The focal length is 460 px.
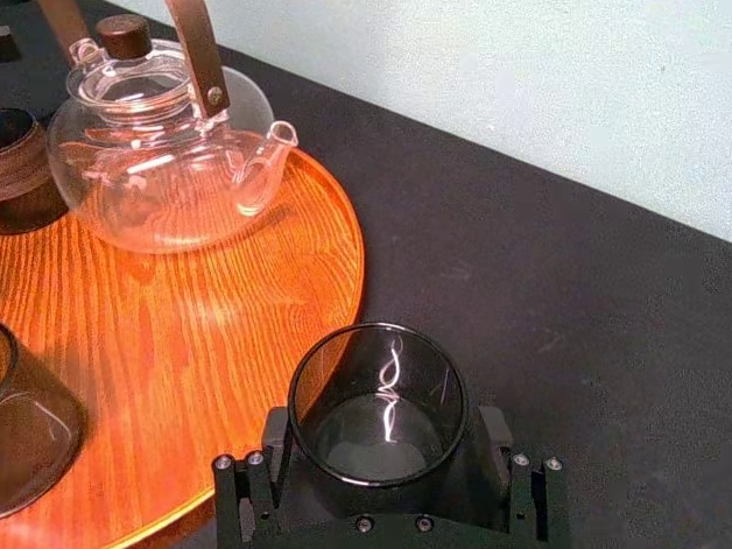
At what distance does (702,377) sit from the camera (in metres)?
0.228

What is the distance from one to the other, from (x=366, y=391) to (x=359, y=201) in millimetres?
157

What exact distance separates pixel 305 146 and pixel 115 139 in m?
0.164

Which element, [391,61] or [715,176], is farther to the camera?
[391,61]

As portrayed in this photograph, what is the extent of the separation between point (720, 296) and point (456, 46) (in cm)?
24.7

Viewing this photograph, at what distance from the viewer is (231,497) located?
0.141 meters

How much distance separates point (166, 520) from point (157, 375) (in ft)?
0.274

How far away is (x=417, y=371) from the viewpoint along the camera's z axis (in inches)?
7.83

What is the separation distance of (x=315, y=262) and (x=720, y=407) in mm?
226

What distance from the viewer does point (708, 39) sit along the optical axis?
0.250m

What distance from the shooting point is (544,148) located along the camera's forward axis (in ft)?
1.149

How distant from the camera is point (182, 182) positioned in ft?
0.851

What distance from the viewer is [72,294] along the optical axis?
0.278 meters

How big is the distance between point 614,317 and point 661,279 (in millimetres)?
48

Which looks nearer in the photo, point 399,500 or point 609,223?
point 399,500

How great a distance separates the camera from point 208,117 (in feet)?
0.805

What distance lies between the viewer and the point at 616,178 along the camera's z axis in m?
0.328

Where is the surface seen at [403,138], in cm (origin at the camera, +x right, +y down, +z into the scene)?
(3.2, -11.5, 39.0)

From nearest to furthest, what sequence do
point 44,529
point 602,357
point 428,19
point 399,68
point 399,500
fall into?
point 399,500 < point 44,529 < point 602,357 < point 428,19 < point 399,68

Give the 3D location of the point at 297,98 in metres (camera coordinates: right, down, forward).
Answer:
(-0.066, -0.170, 0.446)

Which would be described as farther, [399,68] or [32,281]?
[399,68]

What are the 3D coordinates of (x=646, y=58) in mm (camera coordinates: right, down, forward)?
(167, -129, 273)

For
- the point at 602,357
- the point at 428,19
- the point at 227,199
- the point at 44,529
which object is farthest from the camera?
the point at 428,19
